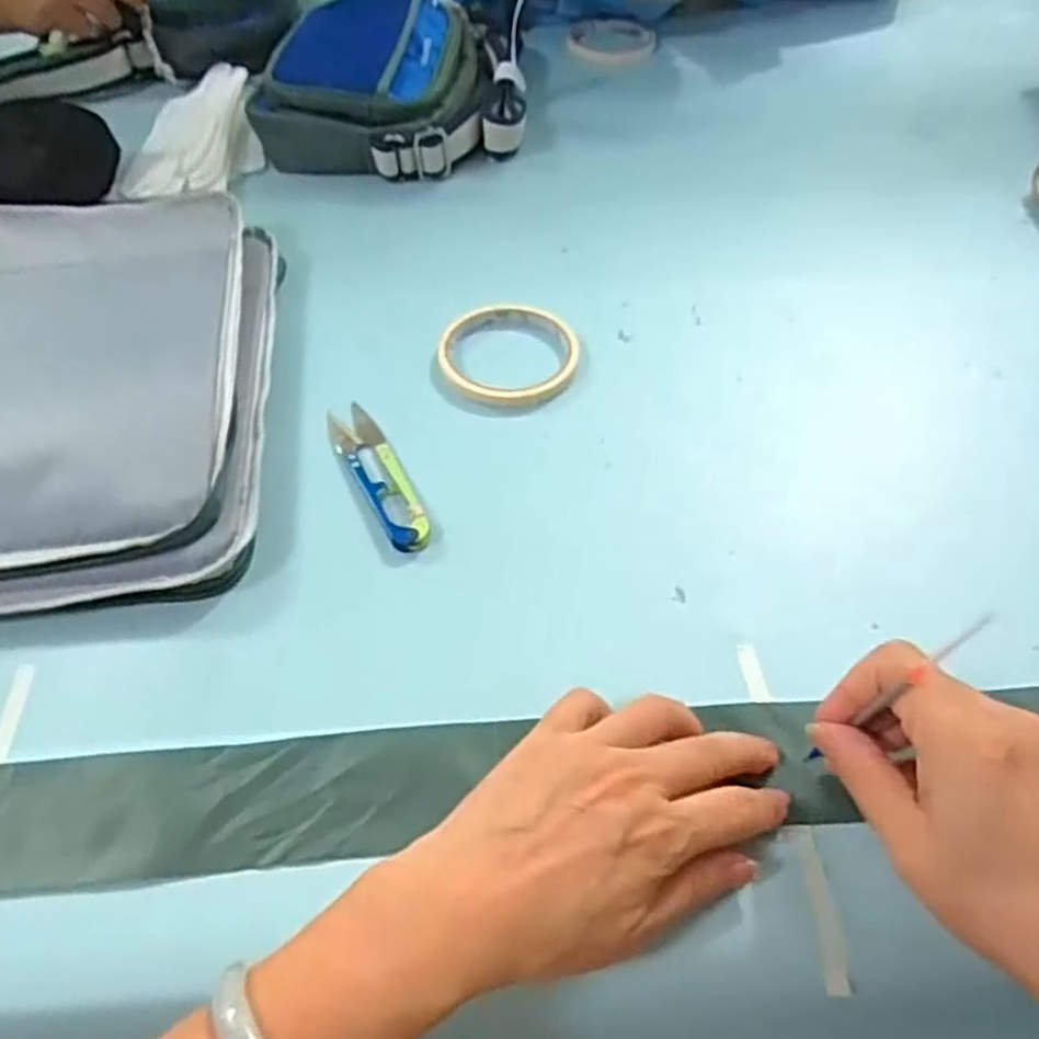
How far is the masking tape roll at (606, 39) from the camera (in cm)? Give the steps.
Endpoints: (567, 37), (656, 43)
Real size ≈ 8.9 cm
Size in pixels = sqrt((656 - 567)^2 + (43 - 37)^2) = 89 px
Focal length ≈ 850 px
Distance = focal length * real size / size in pixels = 850 * 8.9 / 89 = 85.0 cm
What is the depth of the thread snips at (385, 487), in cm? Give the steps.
Endpoints: (330, 414), (415, 553)
Real size ≈ 9.3 cm
Size in pixels = sqrt((415 - 330)^2 + (553 - 414)^2) = 163 px
Distance = focal length * real size / size in pixels = 850 * 9.3 / 163 = 48.5 cm
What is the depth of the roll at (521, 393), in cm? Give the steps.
Endpoints: (434, 357), (580, 357)
Real size ≈ 9.3 cm
Size in pixels = 580 - 434 = 146 px
Distance = focal length * real size / size in pixels = 850 * 9.3 / 146 = 54.1 cm
